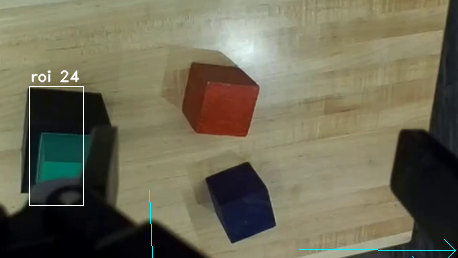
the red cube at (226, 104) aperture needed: 7 centimetres
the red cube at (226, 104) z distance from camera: 44 centimetres
